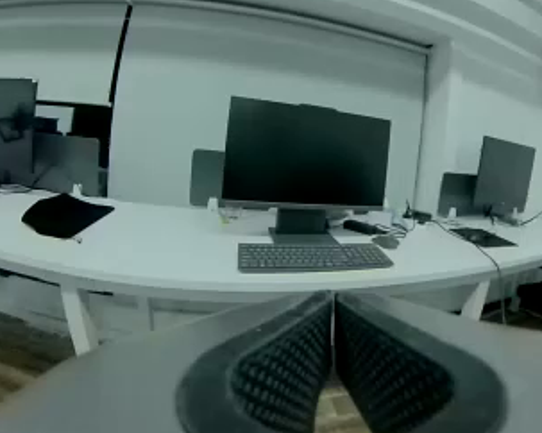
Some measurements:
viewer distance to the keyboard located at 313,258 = 29 inches
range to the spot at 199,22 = 48 inches
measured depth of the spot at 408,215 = 46 inches
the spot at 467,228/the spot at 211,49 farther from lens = the spot at 211,49
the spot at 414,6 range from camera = 42 inches
